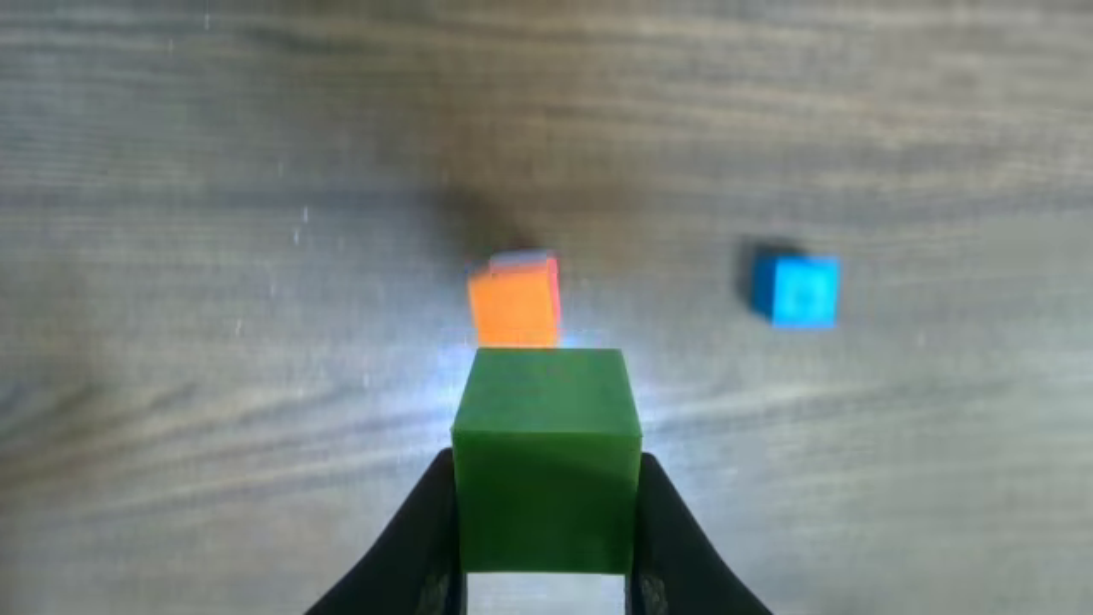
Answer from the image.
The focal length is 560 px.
Which side of the blue cube near (x=794, y=289), left or right, should a spoon go if it must sit between the blue cube near (x=794, y=289) and the orange cube near (x=514, y=287) in the picture?
Left.
If someone pokes the right side of the blue cube near (x=794, y=289) from the camera's perspective, does it slide farther or closer with respect to the green cube near (x=549, y=429)?
Closer.
Scanning this photo from bottom to top, which of the green cube near (x=549, y=429) or the blue cube near (x=794, y=289) do you reach last?
The blue cube.
